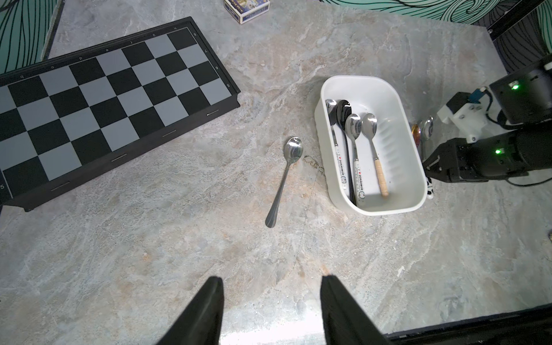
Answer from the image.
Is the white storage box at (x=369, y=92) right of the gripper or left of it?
Right
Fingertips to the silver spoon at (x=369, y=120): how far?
About 0.403 m
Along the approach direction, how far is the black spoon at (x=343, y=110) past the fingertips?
About 0.349 m
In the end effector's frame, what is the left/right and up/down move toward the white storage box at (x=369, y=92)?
0.201 m right, then 0.050 m up
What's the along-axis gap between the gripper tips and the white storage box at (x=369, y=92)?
About 0.370 m
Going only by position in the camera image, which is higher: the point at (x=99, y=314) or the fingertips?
The fingertips
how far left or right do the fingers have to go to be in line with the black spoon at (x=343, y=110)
0.147 m right
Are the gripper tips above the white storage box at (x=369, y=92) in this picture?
No
